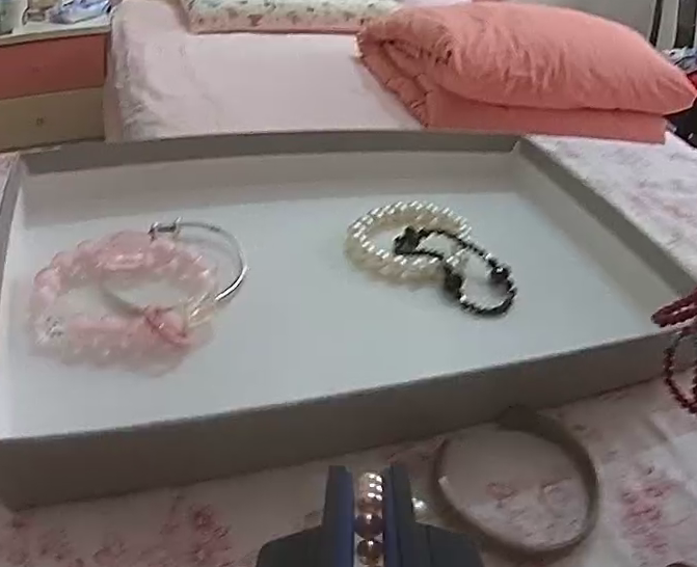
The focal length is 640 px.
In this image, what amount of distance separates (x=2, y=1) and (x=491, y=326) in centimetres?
198.5

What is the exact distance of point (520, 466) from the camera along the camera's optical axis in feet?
0.756

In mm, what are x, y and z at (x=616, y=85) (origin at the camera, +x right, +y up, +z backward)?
(601, 457, -1312)

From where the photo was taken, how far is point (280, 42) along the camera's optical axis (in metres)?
1.690

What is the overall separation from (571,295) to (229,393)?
19.1 cm

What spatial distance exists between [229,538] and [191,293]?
119 millimetres

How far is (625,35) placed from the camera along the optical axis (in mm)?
1391

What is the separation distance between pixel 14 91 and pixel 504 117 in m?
1.430

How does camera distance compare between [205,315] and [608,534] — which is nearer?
[608,534]

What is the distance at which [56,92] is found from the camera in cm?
176.1

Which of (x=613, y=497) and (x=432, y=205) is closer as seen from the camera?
(x=613, y=497)

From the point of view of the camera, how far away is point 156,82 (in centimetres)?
136.2

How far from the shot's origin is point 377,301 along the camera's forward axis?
30.1 cm

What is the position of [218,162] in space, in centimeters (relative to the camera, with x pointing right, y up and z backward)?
(-7.5, 7.0, -36.1)

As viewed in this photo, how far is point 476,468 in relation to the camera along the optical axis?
8.96 inches

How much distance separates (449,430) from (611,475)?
0.069 metres

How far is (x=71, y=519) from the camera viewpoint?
7.30 inches

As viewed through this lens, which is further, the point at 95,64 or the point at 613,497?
the point at 95,64

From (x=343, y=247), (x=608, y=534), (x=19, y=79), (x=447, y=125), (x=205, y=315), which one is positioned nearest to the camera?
(x=608, y=534)

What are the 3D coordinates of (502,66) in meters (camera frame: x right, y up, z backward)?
(0.309, 0.445, -1.227)

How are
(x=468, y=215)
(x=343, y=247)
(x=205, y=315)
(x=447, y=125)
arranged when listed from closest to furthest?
(x=205, y=315), (x=343, y=247), (x=468, y=215), (x=447, y=125)

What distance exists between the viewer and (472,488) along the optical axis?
0.219 metres

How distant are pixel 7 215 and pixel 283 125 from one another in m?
1.008
